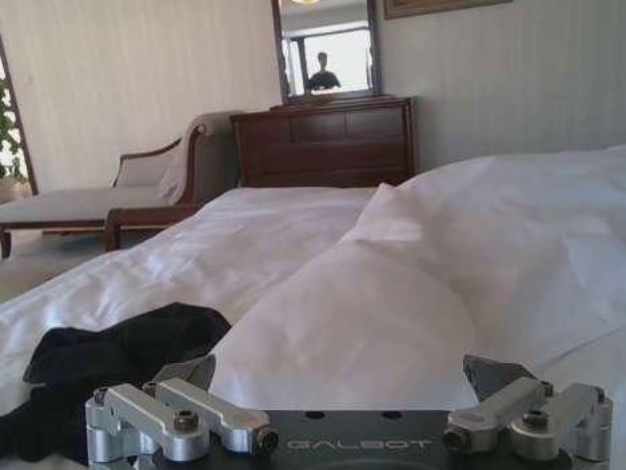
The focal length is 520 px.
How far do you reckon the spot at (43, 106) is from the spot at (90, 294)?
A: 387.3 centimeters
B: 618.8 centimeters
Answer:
A
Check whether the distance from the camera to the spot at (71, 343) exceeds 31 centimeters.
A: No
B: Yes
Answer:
B
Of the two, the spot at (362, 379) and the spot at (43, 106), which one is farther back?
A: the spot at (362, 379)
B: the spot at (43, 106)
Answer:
B
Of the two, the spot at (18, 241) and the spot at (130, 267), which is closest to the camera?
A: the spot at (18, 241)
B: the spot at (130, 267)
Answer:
B
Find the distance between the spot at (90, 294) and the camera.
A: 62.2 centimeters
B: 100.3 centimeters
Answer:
B
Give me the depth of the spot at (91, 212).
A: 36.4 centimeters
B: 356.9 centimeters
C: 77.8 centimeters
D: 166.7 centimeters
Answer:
B
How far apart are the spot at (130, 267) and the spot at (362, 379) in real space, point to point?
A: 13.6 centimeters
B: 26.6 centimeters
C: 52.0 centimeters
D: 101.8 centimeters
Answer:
D
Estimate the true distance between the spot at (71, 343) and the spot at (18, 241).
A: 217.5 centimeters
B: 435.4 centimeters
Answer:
B
